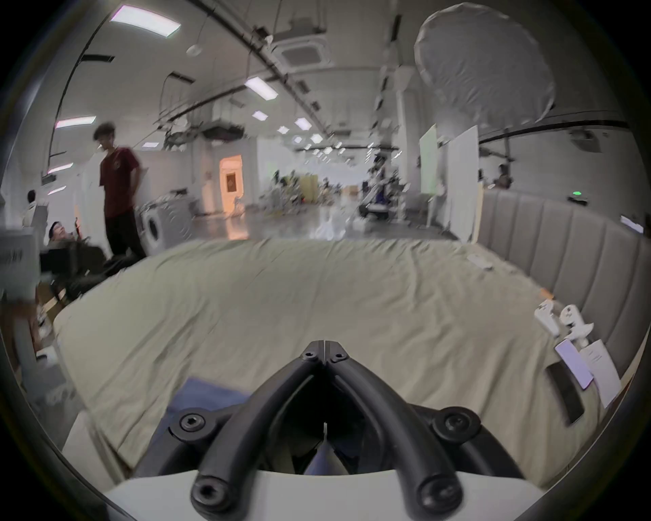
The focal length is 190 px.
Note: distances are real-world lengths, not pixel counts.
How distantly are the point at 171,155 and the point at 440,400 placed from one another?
876.3 centimetres

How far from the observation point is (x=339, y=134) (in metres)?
6.703

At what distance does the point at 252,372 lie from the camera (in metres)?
0.280

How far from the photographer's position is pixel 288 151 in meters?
6.919

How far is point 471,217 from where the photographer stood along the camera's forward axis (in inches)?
85.20

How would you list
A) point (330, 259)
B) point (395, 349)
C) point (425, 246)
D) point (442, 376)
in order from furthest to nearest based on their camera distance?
point (425, 246) → point (330, 259) → point (395, 349) → point (442, 376)

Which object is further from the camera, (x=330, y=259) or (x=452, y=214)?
(x=452, y=214)

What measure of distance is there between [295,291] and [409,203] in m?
5.441

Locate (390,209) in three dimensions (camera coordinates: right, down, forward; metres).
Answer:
(1.570, -1.251, 4.390)

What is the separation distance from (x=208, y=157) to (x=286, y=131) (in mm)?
3350

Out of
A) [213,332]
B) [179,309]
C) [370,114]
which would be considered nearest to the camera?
[213,332]

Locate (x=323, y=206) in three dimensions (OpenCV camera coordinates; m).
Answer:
(-0.092, -1.936, 6.636)

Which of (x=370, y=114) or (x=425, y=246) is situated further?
(x=370, y=114)

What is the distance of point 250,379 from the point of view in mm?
266

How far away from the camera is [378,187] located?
12.845ft

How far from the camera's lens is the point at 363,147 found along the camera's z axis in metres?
6.653

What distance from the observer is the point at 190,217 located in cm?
236.1

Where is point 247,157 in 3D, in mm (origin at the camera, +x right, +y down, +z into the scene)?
(-2997, -3956, 6317)

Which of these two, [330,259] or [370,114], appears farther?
[370,114]

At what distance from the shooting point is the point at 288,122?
20.804ft

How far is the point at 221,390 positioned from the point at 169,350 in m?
0.175

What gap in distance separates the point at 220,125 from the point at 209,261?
6.843 m

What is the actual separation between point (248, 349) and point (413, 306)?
39.8 centimetres
